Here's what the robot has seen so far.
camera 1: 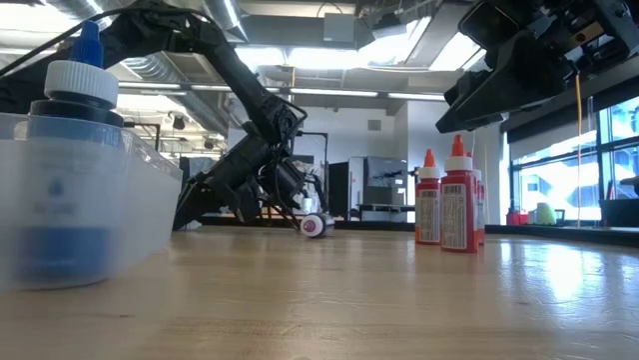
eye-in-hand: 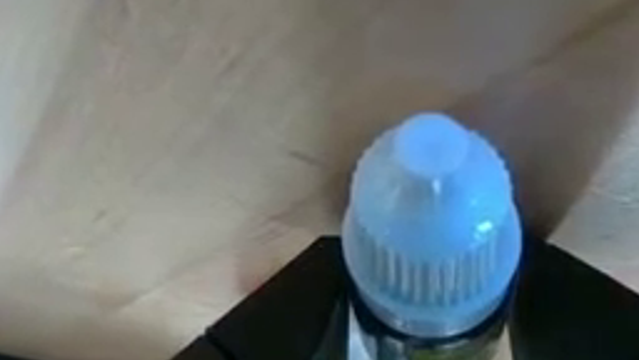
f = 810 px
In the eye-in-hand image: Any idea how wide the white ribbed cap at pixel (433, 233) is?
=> around 0.7 inches
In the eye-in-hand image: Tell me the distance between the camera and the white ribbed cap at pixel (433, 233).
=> around 3.2 inches
